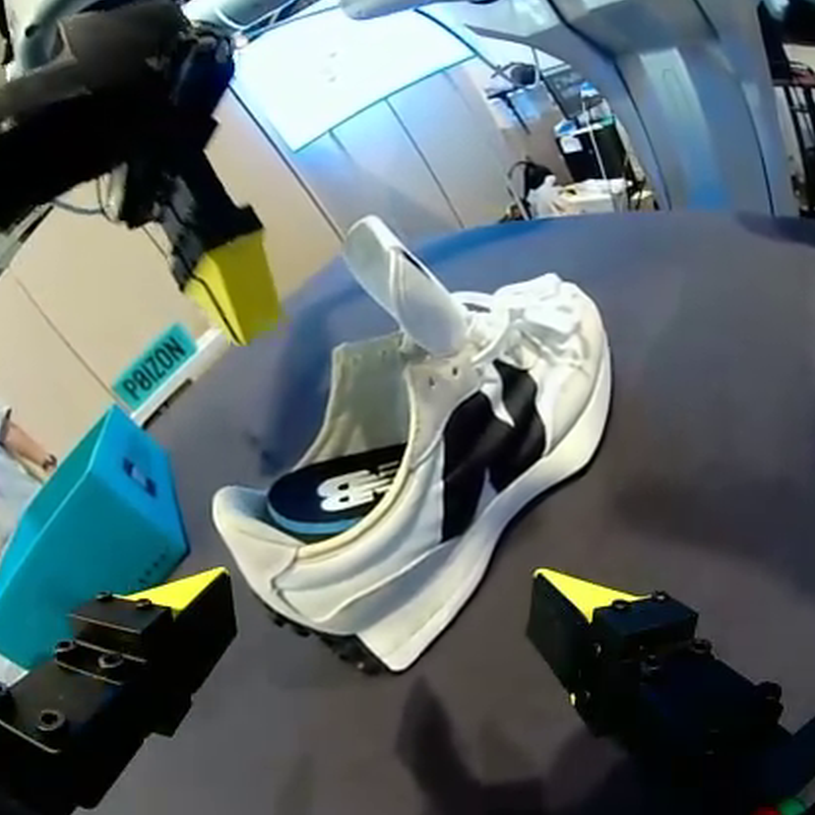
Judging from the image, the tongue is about 7 cm long.
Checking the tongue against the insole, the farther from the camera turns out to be the insole.
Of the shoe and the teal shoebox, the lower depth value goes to the shoe.
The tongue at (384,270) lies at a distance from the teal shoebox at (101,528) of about 38 cm.
